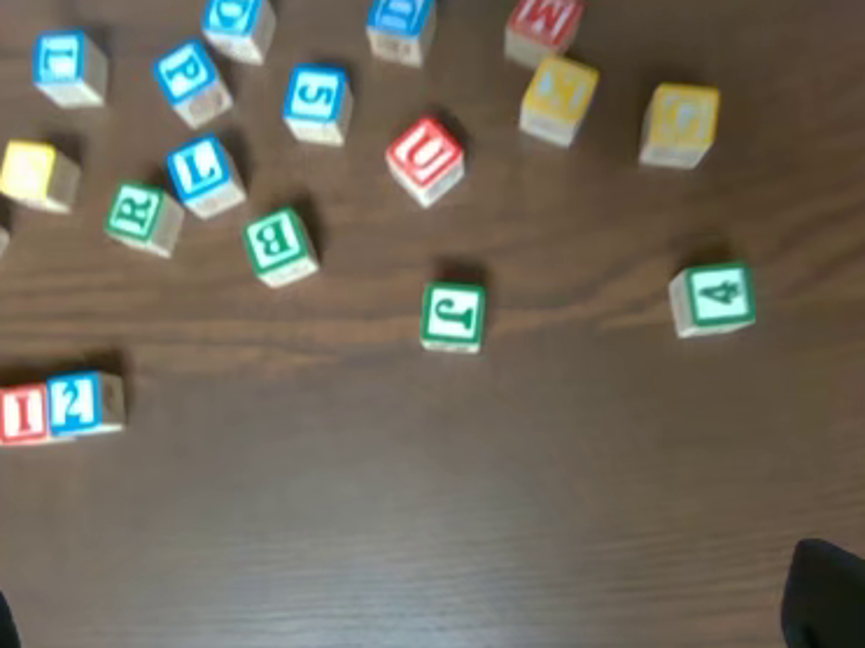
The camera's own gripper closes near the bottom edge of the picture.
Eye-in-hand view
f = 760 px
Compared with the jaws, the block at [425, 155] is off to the right.
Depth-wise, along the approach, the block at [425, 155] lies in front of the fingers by 33 cm.
